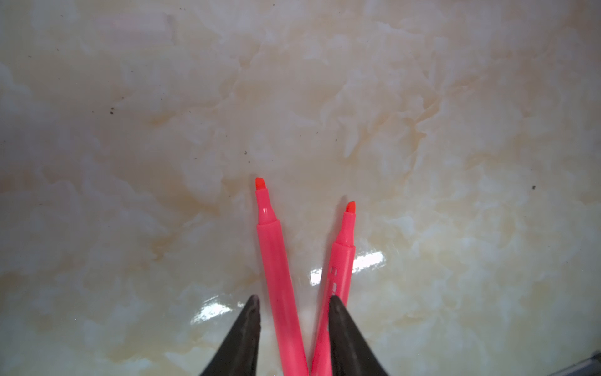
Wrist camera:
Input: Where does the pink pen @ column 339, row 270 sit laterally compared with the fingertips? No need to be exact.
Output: right 3 cm
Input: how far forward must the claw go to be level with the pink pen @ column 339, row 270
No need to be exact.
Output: 3 cm
